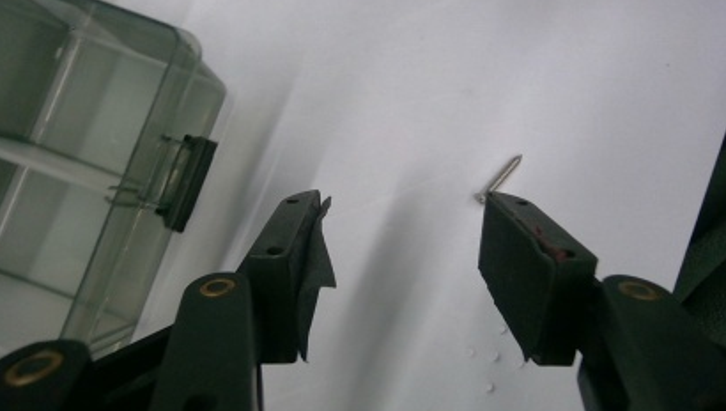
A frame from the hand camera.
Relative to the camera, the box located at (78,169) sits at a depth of 145mm.
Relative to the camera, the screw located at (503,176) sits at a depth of 145mm.
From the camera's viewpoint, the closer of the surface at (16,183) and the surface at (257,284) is the surface at (257,284).
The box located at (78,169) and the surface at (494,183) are 158mm apart.
